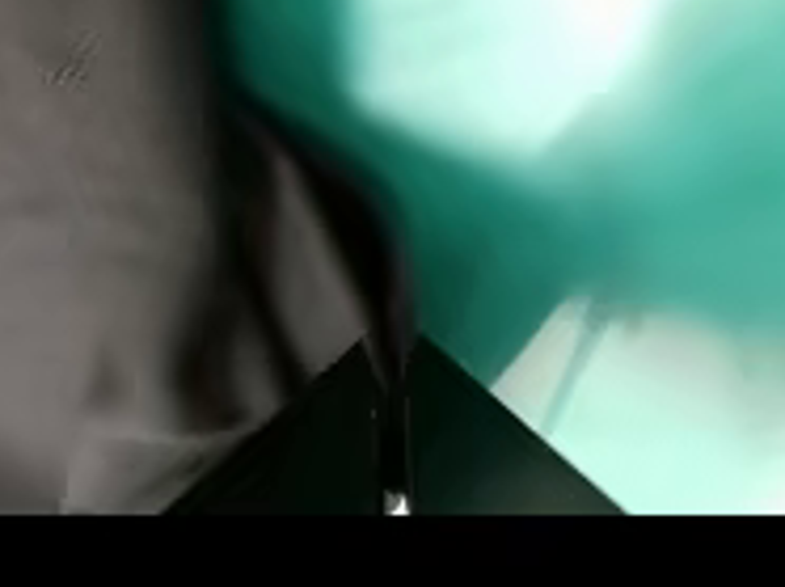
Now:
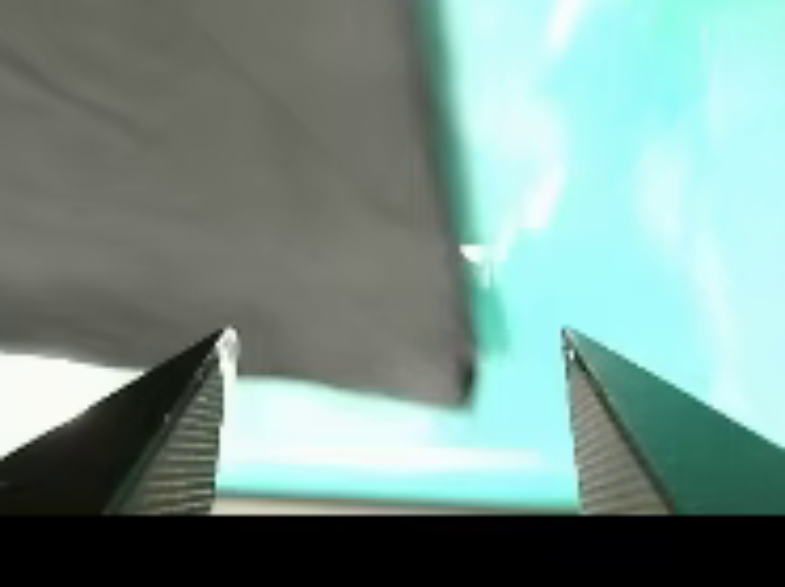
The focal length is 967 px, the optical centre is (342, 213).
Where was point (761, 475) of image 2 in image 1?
on the gripper
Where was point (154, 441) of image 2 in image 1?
on the gripper
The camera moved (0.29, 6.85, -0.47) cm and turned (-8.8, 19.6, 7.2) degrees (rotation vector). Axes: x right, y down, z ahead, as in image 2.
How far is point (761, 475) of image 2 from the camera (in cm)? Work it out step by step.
Same point in image 1: it moves with the camera, so can't triangulate
Depth by eye ≈ 10.8 cm
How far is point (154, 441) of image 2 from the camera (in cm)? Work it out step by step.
Same point in image 1: it moves with the camera, so can't triangulate
Depth by eye ≈ 12.8 cm
